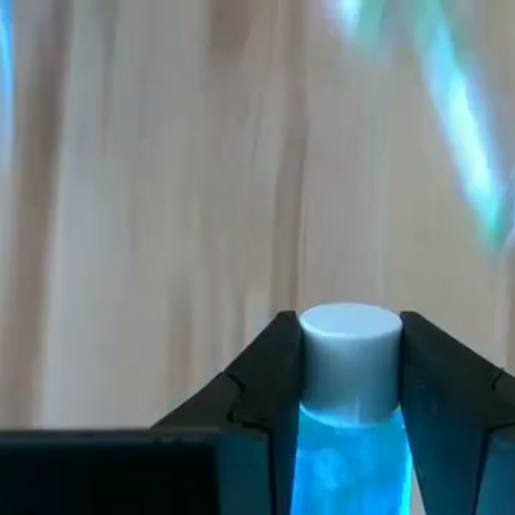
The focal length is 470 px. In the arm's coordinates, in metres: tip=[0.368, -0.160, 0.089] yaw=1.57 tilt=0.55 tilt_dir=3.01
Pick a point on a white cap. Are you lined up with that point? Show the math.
White cap: pixel (351, 341)
Where the gripper would land: (345, 342)
Error right in the image ≈ -0.003 m
Error up in the image ≈ 0.000 m
Image right, in the arm's axes = (cos(yaw), sin(yaw)) = (cos(1.57), sin(1.57)) = (0.001, 1.000)
Image up, in the arm's axes = (-sin(yaw), cos(yaw)) = (-1.000, 0.001)
Move = error right × image right + error up × image up = -0.003 × (0.001, 1.000) + 0.000 × (-1.000, 0.001) = (0.000, -0.003) m
Goal = tip + move = (0.368, -0.160) + (0.000, -0.003) = (0.368, -0.163) m
Distance to move = √(0.000² + (-0.003)²) = 0.003 m
Lined up (within 0.02 m)? 0.003 < 0.02, so yes
